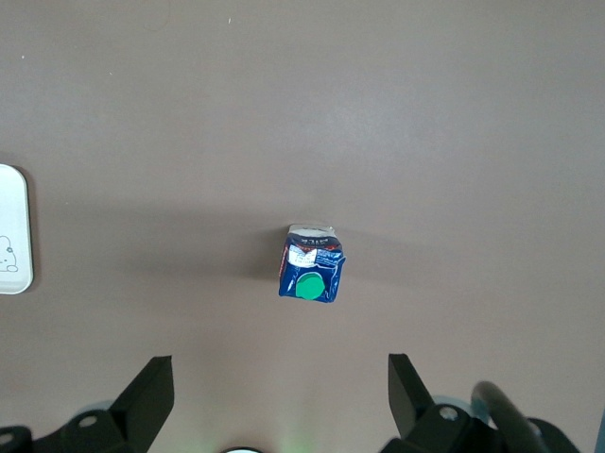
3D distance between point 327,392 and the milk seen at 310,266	36.1 centimetres.
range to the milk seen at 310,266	42.2 centimetres.
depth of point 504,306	64.3 centimetres.
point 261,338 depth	65.1 centimetres.
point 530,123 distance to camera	58.7 centimetres.
